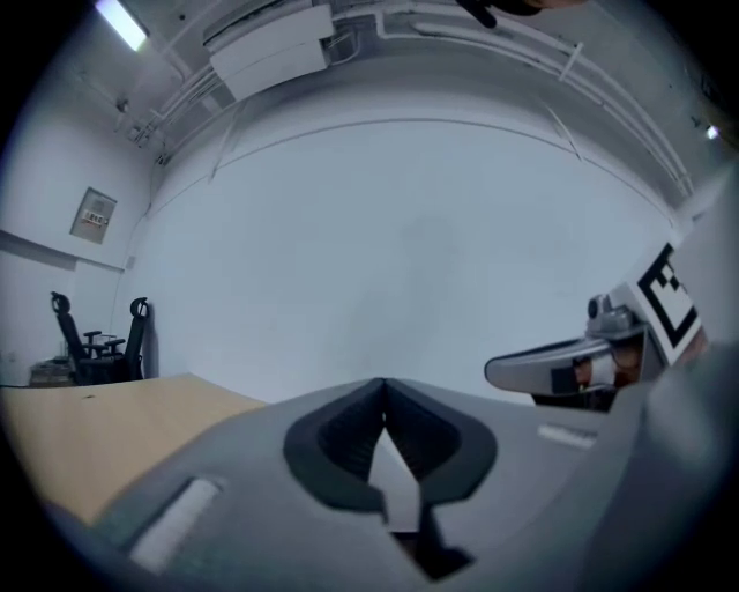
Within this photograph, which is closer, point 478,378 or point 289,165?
point 478,378

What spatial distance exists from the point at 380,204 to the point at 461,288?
46.8 centimetres

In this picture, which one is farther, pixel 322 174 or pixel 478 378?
pixel 322 174

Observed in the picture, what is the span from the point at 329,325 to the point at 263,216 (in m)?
0.661

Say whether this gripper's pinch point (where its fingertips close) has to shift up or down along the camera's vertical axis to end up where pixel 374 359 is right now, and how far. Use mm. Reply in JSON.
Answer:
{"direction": "down", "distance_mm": 170}

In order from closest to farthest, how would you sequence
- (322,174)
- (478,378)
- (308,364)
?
(478,378) < (308,364) < (322,174)

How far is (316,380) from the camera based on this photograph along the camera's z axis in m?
0.604

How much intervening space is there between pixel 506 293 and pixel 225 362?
1.271m

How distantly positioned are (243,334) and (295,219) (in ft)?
1.917

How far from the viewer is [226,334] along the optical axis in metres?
0.696

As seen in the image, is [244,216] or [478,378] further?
[244,216]

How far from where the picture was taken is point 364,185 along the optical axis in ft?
2.324

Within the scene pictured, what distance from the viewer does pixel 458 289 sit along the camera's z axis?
58.6cm

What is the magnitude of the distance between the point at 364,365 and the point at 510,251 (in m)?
0.720

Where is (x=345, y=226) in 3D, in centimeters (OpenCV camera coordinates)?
(-11.2, -28.6, 68.6)

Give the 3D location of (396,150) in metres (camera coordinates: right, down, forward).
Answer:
(0.118, -0.724, 0.724)

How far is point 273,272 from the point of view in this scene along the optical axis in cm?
70.2

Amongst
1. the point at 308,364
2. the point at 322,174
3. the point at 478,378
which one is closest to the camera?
the point at 478,378

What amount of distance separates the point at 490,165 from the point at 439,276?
0.674m

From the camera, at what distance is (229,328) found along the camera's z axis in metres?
0.698

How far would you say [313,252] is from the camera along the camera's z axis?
0.688 m

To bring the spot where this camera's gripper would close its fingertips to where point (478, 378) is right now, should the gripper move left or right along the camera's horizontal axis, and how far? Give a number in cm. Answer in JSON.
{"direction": "right", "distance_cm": 36.3}

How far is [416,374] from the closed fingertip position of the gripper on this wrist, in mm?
519

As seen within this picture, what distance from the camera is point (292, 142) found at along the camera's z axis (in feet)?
2.747

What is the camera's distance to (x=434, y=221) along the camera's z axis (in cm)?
63.9

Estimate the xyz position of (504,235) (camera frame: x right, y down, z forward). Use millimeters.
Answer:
(534, -245, 594)

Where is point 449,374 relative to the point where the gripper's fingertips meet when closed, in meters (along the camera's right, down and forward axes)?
(0.257, 0.219, 0.434)
